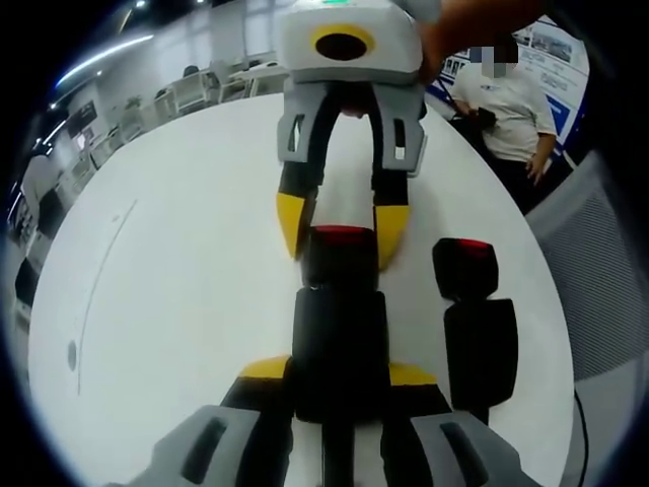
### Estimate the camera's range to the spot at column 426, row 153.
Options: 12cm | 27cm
27cm

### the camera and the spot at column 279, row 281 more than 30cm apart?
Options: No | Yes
No

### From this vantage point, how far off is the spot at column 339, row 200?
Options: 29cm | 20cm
20cm

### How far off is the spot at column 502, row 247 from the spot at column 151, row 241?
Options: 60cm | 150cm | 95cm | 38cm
38cm

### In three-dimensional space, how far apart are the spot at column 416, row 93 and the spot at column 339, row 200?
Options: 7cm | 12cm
12cm

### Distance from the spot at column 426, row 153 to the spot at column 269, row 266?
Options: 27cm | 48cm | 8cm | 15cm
27cm

